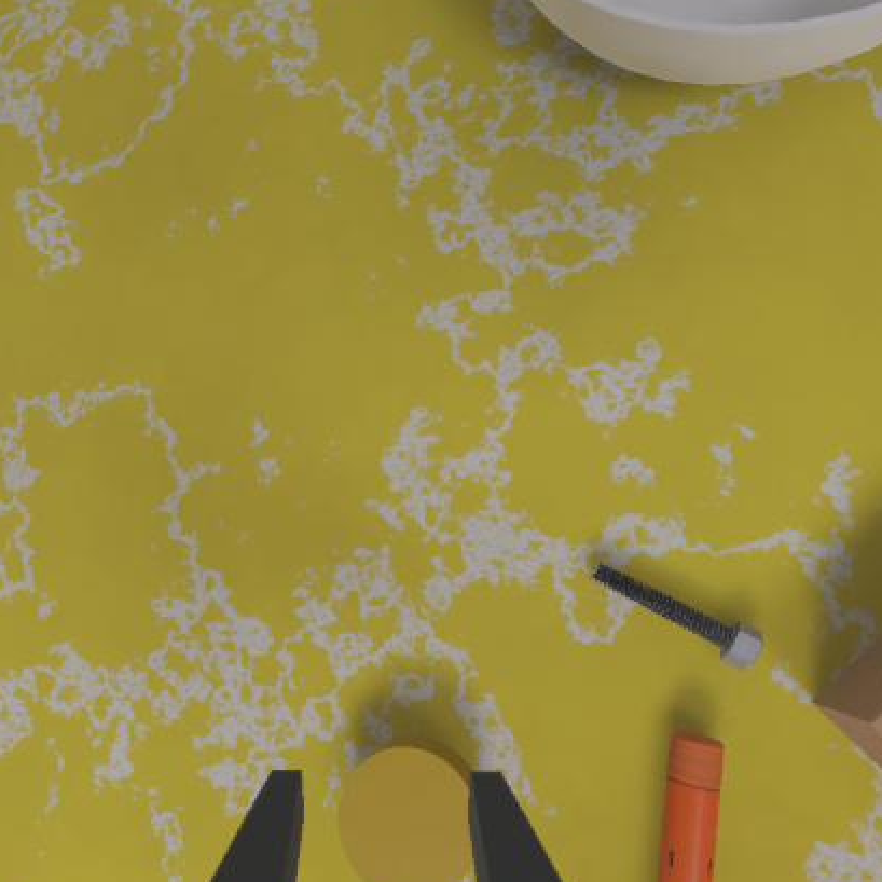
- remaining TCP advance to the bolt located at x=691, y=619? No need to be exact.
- Looks like 86 millimeters.
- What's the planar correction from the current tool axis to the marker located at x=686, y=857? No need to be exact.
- Just 91 millimeters to the right and 71 millimeters down.
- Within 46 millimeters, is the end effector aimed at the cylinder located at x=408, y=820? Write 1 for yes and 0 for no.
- 0
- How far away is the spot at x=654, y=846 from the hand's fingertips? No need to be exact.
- The fingertips are 134 millimeters from the spot at x=654, y=846.
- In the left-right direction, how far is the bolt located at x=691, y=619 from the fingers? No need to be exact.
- It's 100 millimeters to the right.
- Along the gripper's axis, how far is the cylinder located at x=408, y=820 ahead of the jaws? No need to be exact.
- 60 millimeters more.
